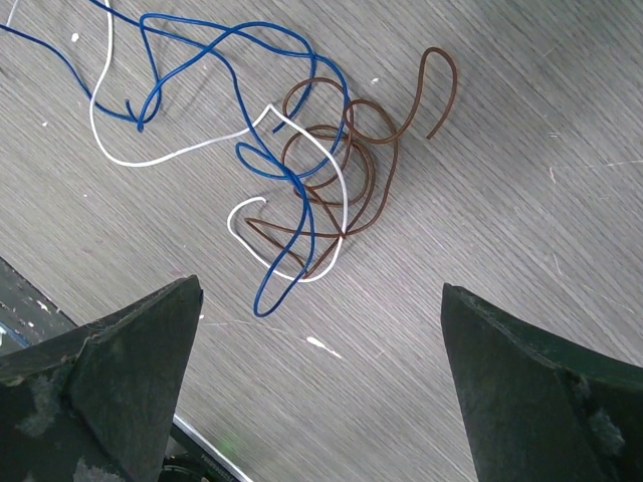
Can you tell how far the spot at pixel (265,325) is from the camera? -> Approximately 0.290 m.
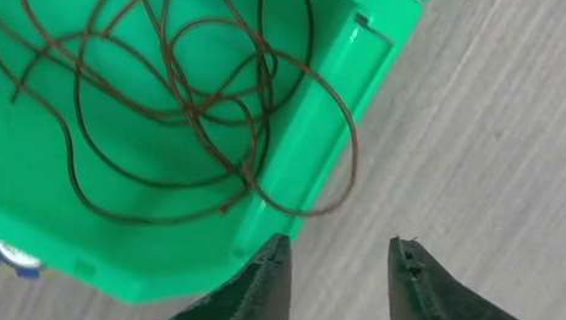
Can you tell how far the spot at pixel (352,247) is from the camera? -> Approximately 0.238 m.
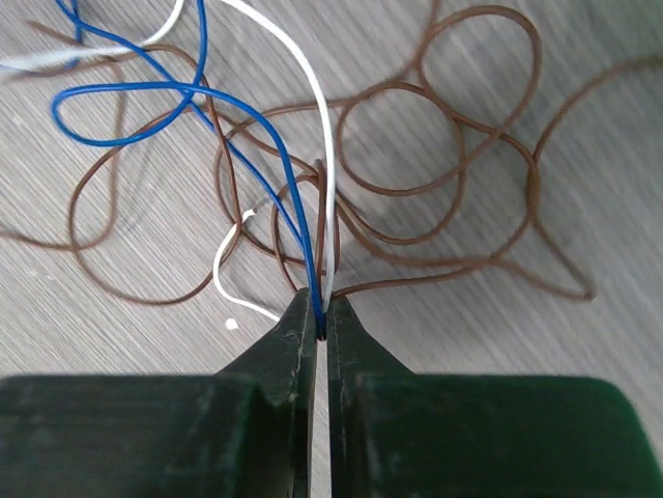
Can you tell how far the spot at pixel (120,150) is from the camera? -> Approximately 0.165 m.
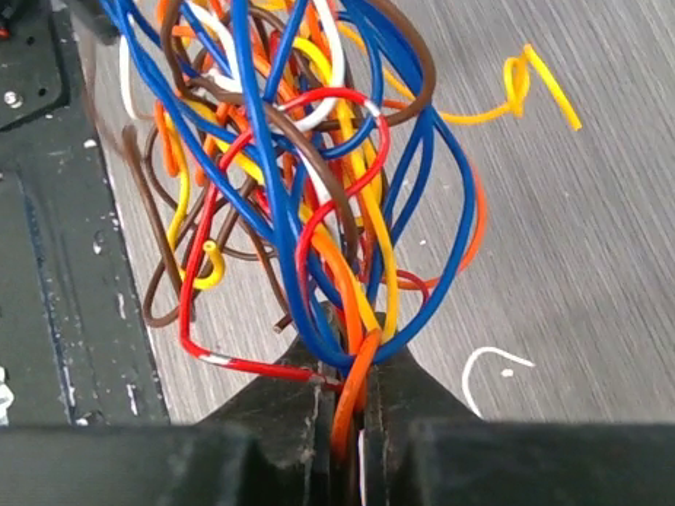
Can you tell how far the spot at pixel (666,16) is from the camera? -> Approximately 0.317 m.
